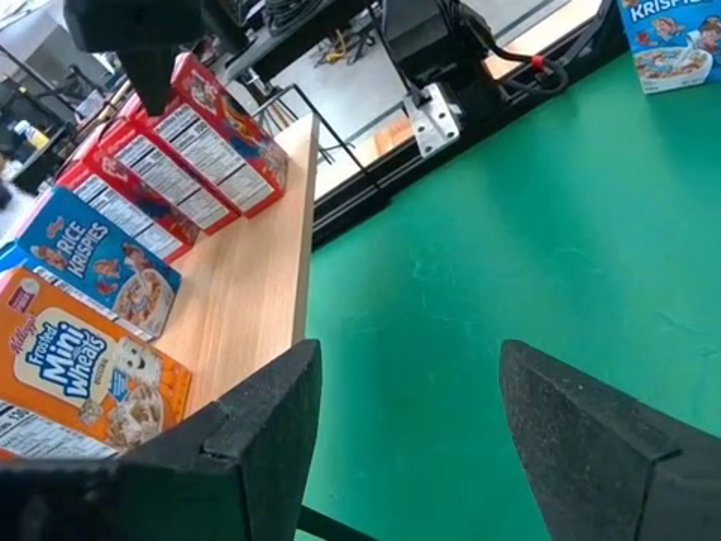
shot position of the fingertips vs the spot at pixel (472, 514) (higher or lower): higher
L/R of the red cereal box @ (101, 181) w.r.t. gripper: left
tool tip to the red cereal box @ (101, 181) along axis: 12.4 inches
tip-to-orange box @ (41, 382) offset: left 6.7 inches, down 2.9 inches and forward 4.2 inches
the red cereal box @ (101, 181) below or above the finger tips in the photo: above
